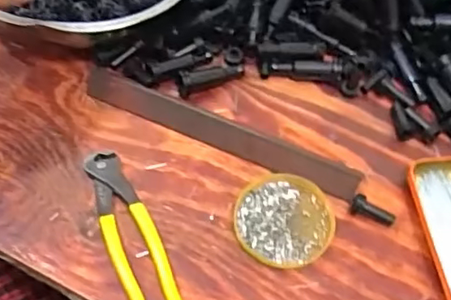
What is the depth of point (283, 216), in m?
0.480
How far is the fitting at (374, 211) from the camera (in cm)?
48.4
